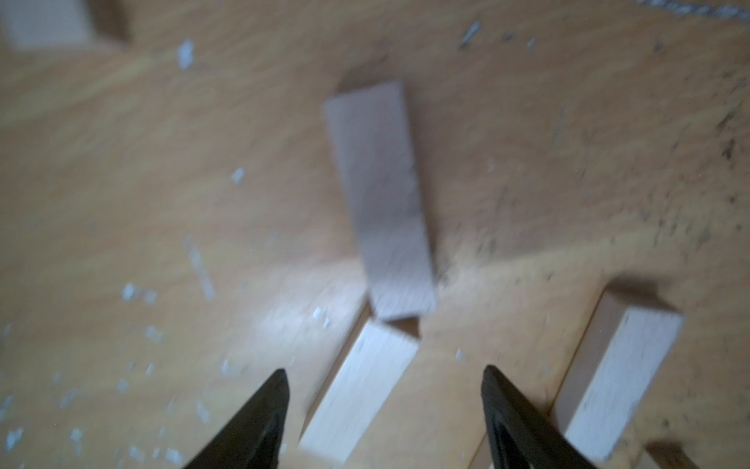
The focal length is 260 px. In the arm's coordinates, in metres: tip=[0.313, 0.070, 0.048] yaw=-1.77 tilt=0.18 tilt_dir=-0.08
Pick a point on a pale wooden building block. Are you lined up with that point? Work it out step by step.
Pale wooden building block: at (379, 350)
Where the gripper would land: (381, 331)
Error right in the picture ≈ -0.001 m
Error up in the picture ≈ -0.010 m
Picture right, in the arm's axes = (cos(yaw), sin(yaw)) = (cos(-1.77), sin(-1.77)) = (-0.198, -0.980)
Picture up, in the arm's axes = (-sin(yaw), cos(yaw)) = (0.980, -0.198)
Move = error right × picture right + error up × picture up = -0.001 × (-0.198, -0.980) + (-0.010) × (0.980, -0.198) = (-0.010, 0.003) m
Goal = tip + move = (0.313, 0.070) + (-0.010, 0.003) = (0.303, 0.073) m
Distance to move = √((-0.010)² + 0.003²) = 0.010 m
Lined up (within 0.02 m)? 0.010 < 0.02, so yes
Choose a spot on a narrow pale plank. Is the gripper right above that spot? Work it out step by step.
Narrow pale plank: at (376, 152)
Where the gripper would land: (381, 331)
Error right in the picture ≈ -0.003 m
Error up in the picture ≈ 0.075 m
Picture right, in the arm's axes = (cos(yaw), sin(yaw)) = (cos(-1.77), sin(-1.77)) = (-0.198, -0.980)
Picture up, in the arm's axes = (-sin(yaw), cos(yaw)) = (0.980, -0.198)
Move = error right × picture right + error up × picture up = -0.003 × (-0.198, -0.980) + 0.075 × (0.980, -0.198) = (0.074, -0.012) m
Goal = tip + move = (0.313, 0.070) + (0.074, -0.012) = (0.387, 0.058) m
Distance to move = √(0.074² + (-0.012)²) = 0.075 m
Lined up (within 0.02 m)? 0.075 ≥ 0.02, so no
